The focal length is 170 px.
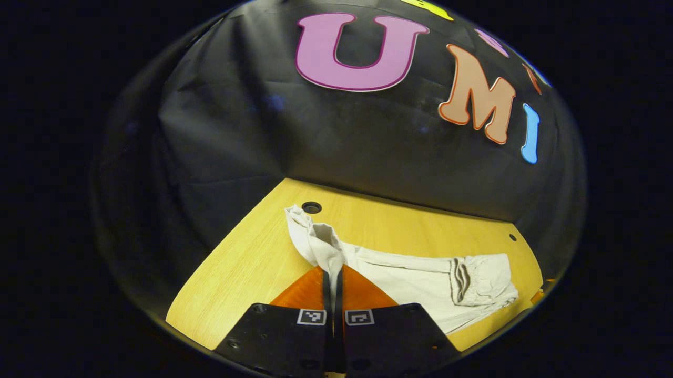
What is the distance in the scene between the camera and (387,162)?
0.44 metres

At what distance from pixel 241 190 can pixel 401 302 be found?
58.0 centimetres

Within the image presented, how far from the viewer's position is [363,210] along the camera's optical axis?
0.46 metres

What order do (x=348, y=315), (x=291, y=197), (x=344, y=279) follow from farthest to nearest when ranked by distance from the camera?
(x=291, y=197)
(x=344, y=279)
(x=348, y=315)

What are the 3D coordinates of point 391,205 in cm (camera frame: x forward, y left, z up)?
(50.6, -17.7, -4.7)

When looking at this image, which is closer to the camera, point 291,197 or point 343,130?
point 343,130

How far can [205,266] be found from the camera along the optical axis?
213 millimetres

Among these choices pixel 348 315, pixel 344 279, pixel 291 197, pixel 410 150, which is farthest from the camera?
pixel 291 197

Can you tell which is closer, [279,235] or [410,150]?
[279,235]

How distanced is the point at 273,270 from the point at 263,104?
446mm

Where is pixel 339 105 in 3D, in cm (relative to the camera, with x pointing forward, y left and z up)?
(35.6, -1.1, 23.9)

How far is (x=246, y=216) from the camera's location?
372 mm

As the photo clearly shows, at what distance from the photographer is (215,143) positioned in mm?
399

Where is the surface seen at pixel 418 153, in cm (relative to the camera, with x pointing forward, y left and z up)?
(40.2, -22.2, 12.0)

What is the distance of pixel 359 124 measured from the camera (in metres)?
0.38

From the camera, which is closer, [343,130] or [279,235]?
[279,235]

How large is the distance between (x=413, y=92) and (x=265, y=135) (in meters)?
0.42

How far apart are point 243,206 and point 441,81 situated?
0.76 m

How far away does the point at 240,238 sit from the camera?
0.31m

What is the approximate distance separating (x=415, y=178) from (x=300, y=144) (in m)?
0.35

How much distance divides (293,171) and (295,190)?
6.9cm

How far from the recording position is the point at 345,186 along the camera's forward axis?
527 millimetres

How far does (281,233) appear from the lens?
344 mm
